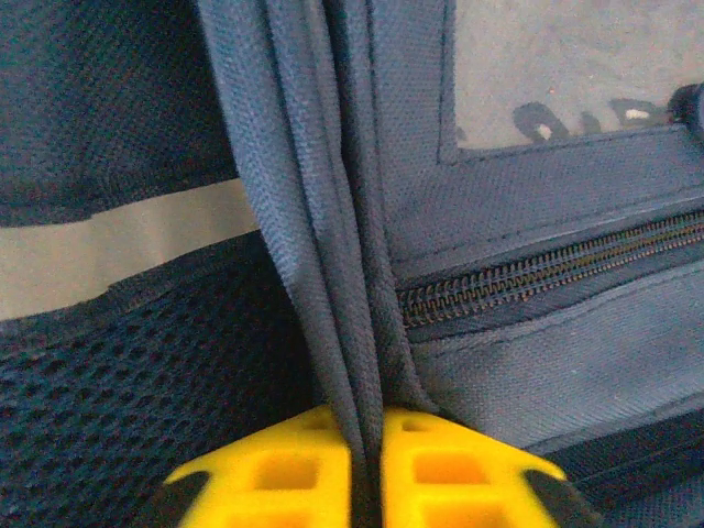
What's nearer the camera in this picture, the spot at pixel (350, 431) or the spot at pixel (426, 212)?
Answer:
It's the spot at pixel (350, 431).
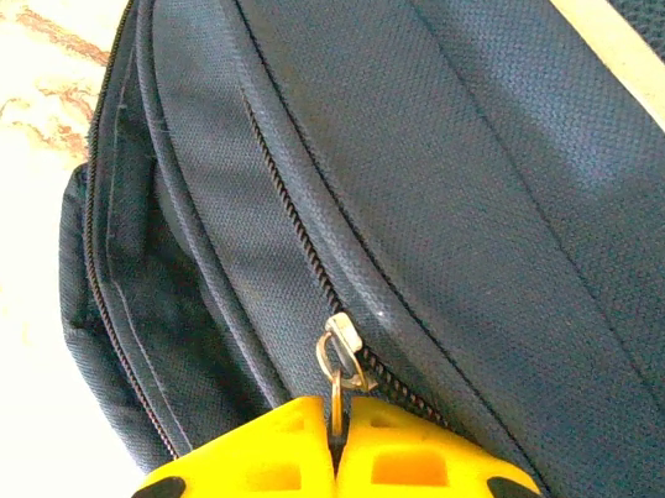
What's nearer the camera in this picture, the spot at pixel (110, 462) or the spot at pixel (382, 245)?
Answer:
It's the spot at pixel (382, 245).
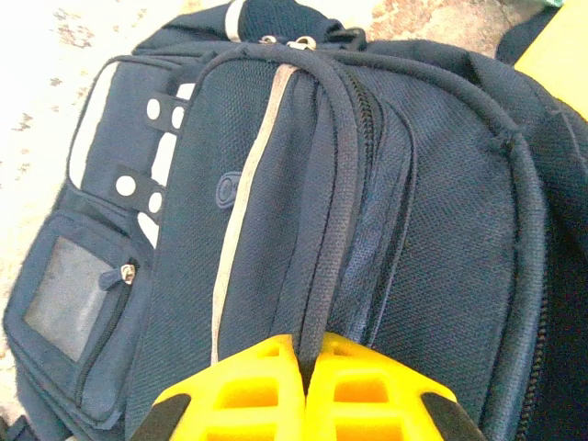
What's nearer the camera in this picture, the spot at pixel (91, 37) or the backpack near (277, 184)?
Answer:
It's the backpack near (277, 184).
